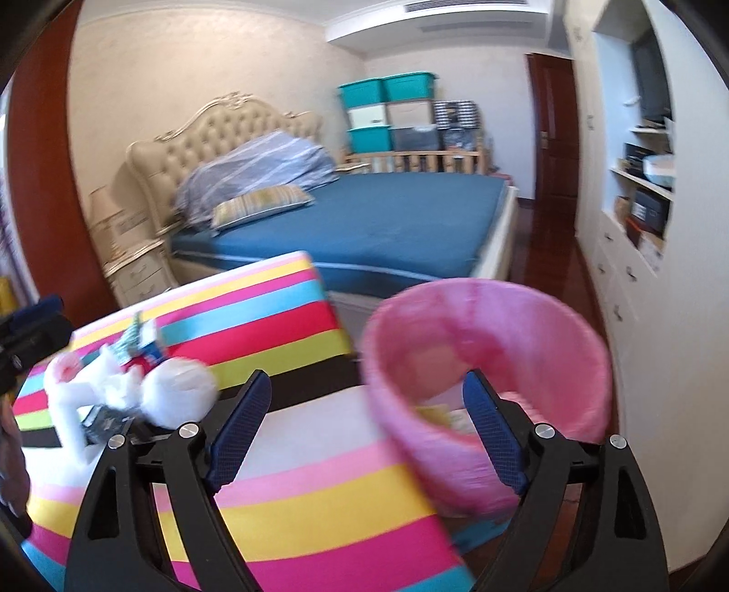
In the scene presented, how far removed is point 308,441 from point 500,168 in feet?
13.31

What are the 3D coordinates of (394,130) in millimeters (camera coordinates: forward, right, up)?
(2876, 319, 2025)

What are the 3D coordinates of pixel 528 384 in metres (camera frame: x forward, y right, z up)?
(0.313, 0.210, -0.108)

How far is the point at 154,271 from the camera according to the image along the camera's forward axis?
1.41 metres

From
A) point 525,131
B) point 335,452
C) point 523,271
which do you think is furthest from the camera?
point 525,131

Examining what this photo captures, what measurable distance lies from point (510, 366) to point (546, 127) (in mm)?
3624

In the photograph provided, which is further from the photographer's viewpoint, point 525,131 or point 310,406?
point 525,131

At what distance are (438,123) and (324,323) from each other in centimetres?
313.3

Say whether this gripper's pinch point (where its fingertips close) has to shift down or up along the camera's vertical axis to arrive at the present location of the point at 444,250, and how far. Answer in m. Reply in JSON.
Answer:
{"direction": "up", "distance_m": 0.182}

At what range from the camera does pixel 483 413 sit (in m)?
0.09

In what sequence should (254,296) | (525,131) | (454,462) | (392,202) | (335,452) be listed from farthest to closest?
(525,131), (392,202), (254,296), (335,452), (454,462)

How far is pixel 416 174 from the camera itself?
2.02 meters

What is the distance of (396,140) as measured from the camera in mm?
2958

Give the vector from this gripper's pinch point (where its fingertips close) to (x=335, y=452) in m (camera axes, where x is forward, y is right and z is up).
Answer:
(0.058, -0.025, -0.076)

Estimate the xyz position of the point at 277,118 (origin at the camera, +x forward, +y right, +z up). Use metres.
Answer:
(2.211, -0.878, 1.774)

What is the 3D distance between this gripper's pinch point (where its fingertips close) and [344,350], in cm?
15.5

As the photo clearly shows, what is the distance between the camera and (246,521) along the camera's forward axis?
0.453 ft

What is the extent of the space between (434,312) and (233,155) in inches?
75.62

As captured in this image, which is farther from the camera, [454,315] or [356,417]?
[454,315]

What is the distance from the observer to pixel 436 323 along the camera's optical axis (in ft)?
1.10

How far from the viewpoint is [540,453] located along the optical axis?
0.06m

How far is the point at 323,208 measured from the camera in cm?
135.0

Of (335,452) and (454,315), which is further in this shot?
(454,315)

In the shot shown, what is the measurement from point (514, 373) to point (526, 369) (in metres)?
0.02

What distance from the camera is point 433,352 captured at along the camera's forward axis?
13.67 inches

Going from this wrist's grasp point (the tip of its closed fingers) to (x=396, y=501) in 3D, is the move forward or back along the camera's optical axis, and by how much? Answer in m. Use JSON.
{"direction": "forward", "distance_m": 0.021}
